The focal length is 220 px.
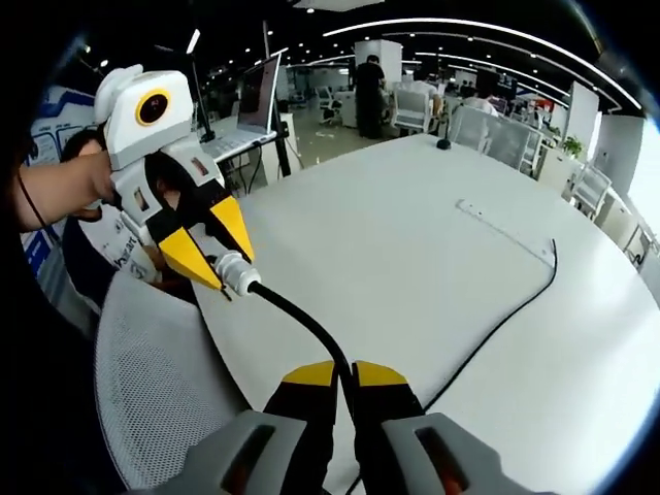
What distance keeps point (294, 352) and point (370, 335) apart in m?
0.10

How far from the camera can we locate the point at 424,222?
44.3cm

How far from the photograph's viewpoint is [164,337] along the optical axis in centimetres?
22.1

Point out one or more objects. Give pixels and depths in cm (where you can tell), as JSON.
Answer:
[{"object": "gland", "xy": [235, 274], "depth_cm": 12.0}, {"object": "black cable", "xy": [305, 317]}]

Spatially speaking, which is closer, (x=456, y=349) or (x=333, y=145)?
(x=456, y=349)

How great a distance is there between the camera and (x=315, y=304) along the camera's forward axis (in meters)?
0.32

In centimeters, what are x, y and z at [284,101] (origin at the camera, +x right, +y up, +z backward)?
(-134.9, 387.6, -435.5)

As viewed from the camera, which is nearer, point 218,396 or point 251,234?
point 218,396

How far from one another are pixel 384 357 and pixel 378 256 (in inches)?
7.15

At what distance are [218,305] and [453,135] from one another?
52.32 inches

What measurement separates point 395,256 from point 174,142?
0.36 m

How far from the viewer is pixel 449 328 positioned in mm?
274

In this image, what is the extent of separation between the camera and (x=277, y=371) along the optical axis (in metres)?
0.25

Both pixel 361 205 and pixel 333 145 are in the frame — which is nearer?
pixel 361 205

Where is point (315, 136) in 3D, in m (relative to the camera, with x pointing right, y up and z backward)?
(-0.420, 2.189, -3.559)

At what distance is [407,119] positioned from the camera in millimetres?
2378

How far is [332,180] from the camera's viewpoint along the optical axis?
59.4 cm

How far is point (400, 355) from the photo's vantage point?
25.7 cm
